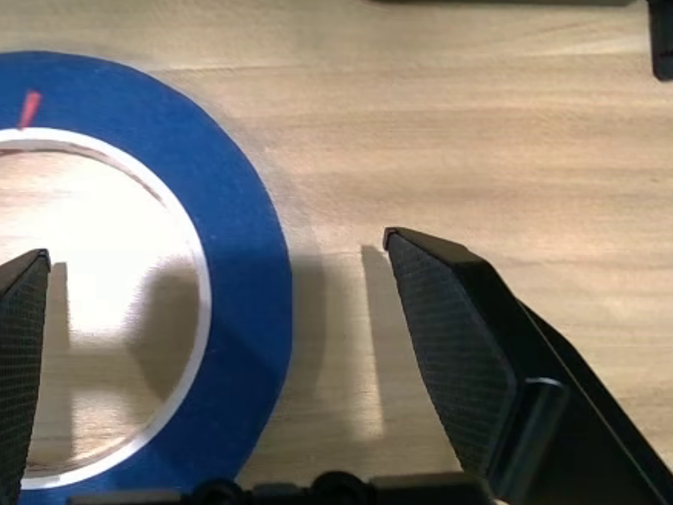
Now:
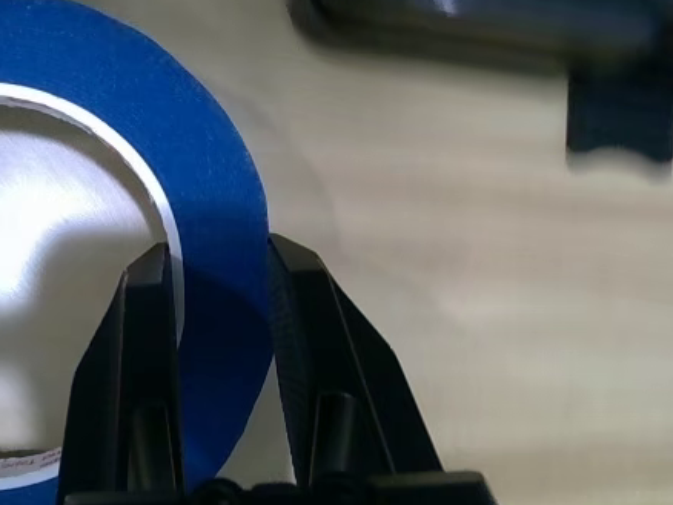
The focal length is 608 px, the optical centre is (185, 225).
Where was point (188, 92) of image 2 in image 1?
moved
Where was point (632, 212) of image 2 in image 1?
out of view
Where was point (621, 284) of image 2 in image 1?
out of view
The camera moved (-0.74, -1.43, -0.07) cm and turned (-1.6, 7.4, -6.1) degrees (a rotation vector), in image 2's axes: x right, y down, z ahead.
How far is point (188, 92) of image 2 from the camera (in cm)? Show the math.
Same point in image 1: it moved, so can't triangulate
Depth ≈ 13.1 cm
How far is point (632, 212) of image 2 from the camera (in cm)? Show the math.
Same point in image 1: out of view, so can't triangulate
Depth ≈ 18.0 cm
